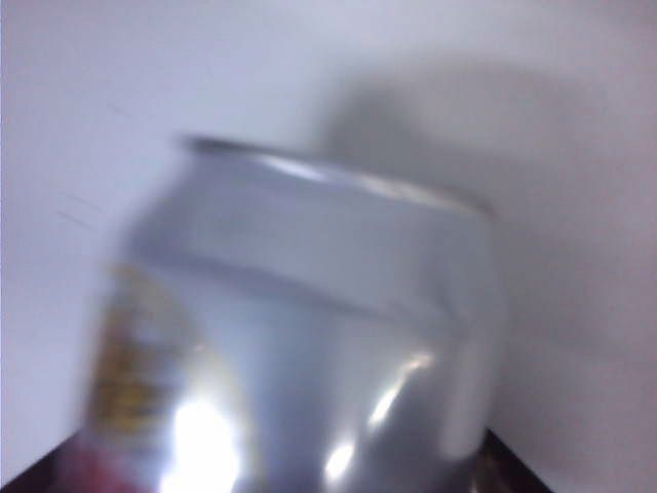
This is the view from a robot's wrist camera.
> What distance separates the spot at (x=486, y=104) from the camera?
10.9 cm
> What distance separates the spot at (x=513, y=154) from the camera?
10.8 cm
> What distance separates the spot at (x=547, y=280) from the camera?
10.7 cm
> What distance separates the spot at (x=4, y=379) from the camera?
13.9 cm
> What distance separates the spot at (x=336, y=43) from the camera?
11.6 cm
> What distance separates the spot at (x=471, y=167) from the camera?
11.0 cm
